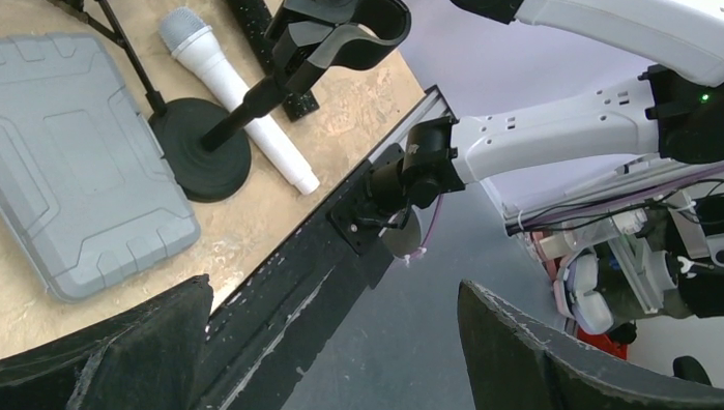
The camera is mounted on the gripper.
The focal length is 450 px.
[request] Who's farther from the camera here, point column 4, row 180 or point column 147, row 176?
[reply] point column 147, row 176
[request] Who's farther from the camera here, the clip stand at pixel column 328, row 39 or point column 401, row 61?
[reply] point column 401, row 61
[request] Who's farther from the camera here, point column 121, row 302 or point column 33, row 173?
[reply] point column 121, row 302
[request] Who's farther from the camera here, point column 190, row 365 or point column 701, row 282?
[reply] point column 701, row 282
